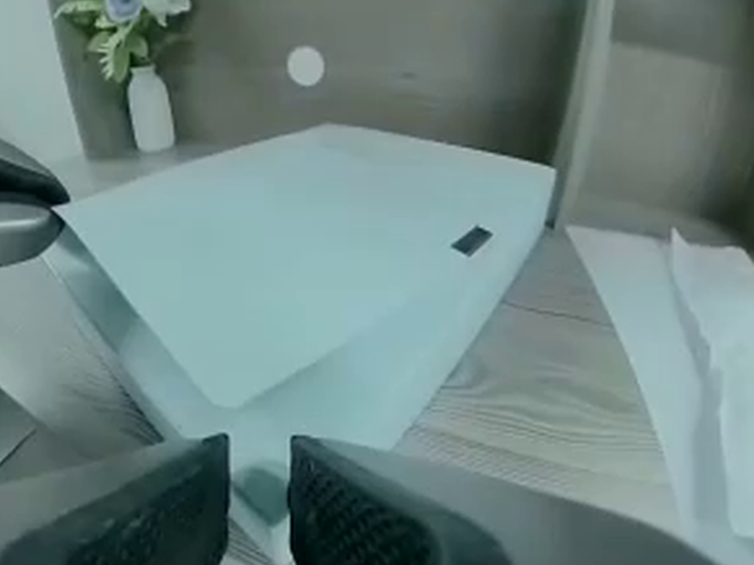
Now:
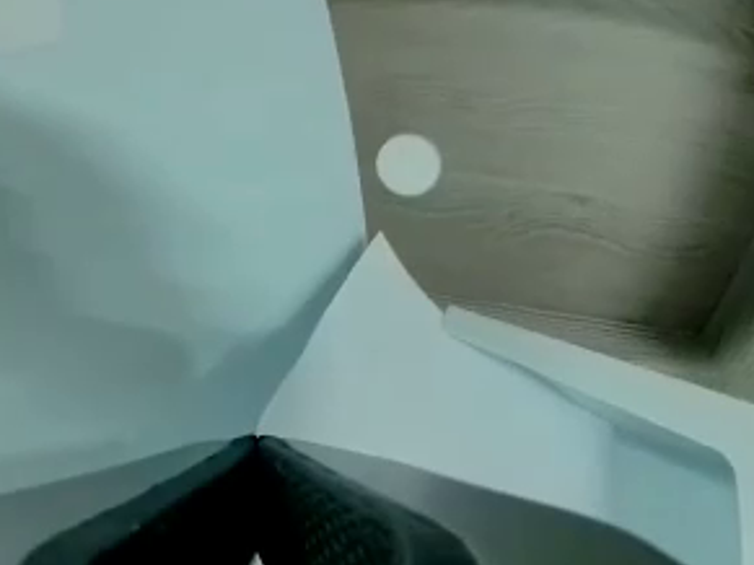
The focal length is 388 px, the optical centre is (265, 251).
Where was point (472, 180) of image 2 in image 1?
[343, 71]
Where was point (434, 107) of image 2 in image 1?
[315, 30]
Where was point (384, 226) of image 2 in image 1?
[297, 108]
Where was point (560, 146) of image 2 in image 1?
[389, 42]
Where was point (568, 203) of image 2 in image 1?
[403, 79]
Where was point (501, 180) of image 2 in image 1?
[358, 68]
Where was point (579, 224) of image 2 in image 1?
[413, 93]
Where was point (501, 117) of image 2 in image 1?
[351, 30]
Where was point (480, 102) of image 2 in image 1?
[338, 22]
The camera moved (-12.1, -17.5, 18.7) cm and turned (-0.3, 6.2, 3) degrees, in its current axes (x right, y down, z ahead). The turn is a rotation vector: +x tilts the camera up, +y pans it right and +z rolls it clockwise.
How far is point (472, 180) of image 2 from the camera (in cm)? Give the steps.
In image 1: (343, 71)
Lens distortion: too large to triangulate
Estimated depth ≈ 26.8 cm
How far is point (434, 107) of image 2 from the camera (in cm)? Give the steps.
In image 1: (315, 30)
Lens distortion: too large to triangulate
Estimated depth ≈ 25.2 cm
